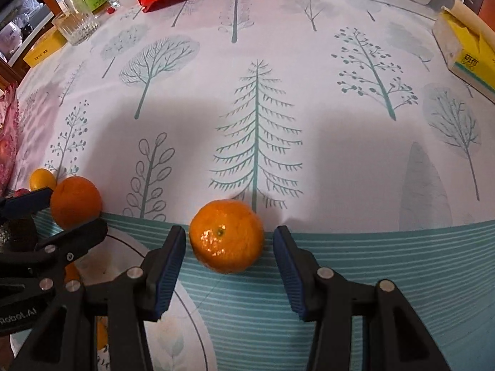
What gripper opening do I need for the mandarin seen at (226, 235)? A rough figure will do.
4cm
